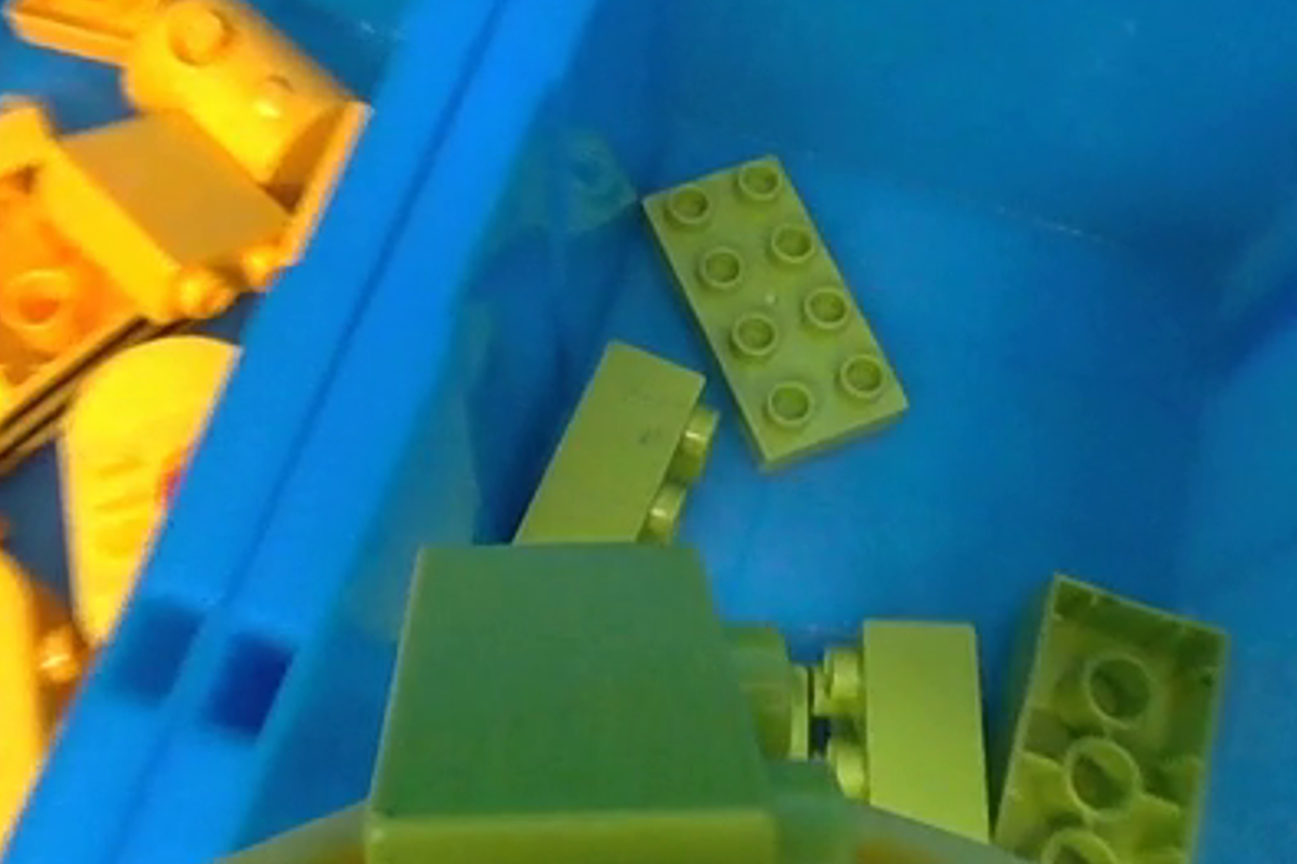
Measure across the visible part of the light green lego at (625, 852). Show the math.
Physical size ≈ 2.6 cm
Edge pixels: (366, 852), (848, 852)
Apparent size = 848 - 366 = 482 px
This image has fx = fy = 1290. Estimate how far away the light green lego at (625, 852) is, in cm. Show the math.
Distance = focal length · physical size / apparent size = 1290 · 2.6 / 482 = 7.0 cm
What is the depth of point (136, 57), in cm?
26.5
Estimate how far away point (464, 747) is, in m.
0.07
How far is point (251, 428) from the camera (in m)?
0.14
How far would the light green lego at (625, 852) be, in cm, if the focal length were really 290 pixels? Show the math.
Distance = focal length · physical size / apparent size = 290 · 2.6 / 482 = 1.6 cm
